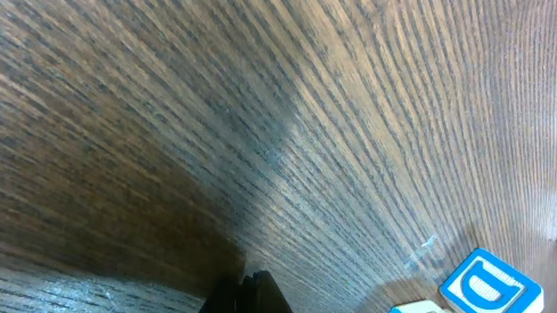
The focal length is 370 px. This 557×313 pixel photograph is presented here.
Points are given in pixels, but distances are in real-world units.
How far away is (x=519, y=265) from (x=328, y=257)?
0.20 meters

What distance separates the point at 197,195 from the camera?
3.01 inches

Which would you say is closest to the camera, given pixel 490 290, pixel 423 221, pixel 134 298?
pixel 134 298

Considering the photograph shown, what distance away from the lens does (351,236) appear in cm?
11.8

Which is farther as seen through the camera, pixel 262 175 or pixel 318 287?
pixel 318 287

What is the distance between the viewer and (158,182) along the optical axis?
7.0cm

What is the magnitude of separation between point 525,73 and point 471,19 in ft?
0.15

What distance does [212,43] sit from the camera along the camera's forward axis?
6.3 centimetres

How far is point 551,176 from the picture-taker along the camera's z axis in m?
0.20

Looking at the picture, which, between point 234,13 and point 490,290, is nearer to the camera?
point 234,13

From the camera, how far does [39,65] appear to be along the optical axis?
0.05m

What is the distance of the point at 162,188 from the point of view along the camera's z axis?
7.1cm

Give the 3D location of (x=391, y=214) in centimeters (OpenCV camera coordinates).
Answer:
(3.7, 1.9, 12.5)

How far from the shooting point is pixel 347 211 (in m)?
0.11

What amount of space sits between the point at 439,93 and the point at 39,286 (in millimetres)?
108

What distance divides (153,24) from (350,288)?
11.3 cm

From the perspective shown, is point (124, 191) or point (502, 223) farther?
point (502, 223)

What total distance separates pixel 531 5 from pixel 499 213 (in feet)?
0.34

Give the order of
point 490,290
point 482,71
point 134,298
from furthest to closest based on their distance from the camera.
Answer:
point 490,290
point 482,71
point 134,298

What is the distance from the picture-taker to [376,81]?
91mm

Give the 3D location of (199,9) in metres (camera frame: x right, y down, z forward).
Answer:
(-0.013, -0.024, 0.059)

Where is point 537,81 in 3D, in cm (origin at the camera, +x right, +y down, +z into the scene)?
(9.1, -2.6, 13.8)

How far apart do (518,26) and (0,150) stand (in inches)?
5.26
